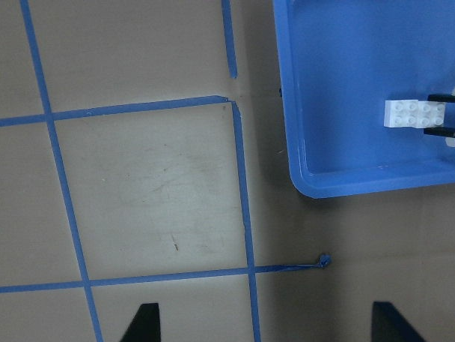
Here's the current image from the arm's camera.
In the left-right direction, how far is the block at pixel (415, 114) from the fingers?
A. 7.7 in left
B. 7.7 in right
B
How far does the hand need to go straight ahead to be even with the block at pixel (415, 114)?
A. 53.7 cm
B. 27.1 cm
B
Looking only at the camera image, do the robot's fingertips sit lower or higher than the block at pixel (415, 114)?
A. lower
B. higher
A
